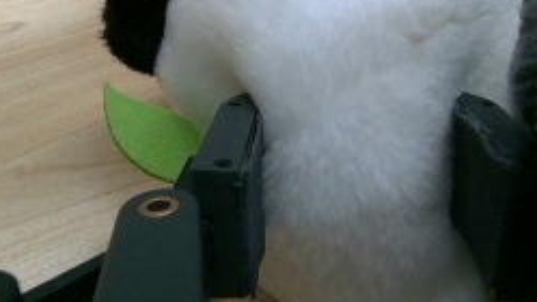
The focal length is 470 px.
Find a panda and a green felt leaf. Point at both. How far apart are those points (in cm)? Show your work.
Panda: at (359, 188), depth ~ 8.8 cm
Green felt leaf: at (145, 132), depth ~ 14.7 cm
Offset across the image ~ 6.1 cm
Depth offset = 14.7 - 8.8 = 5.9 cm
Total distance = sqrt(offset across the image**2 + depth offset**2) = sqrt(6.1**2 + 5.9**2) = 8.5 cm
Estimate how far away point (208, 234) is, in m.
0.075
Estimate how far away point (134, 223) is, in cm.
6.6
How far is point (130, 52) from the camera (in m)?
0.120
